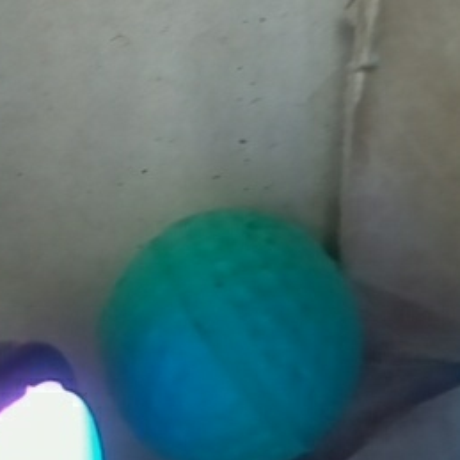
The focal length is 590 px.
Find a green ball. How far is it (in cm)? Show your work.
Pixel: (230, 324)
Edge pixels: (118, 400), (346, 285)
Apparent span = √((346 − 118)² + (400 − 285)²) = 255 px
True span ≈ 3.4 cm
Distance from the camera = focal length × true span / apparent span = 590 × 3.4 / 255 = 7.9 cm
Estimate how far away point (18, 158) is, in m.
0.097
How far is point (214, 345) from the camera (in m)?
0.072
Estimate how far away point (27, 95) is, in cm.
9.7
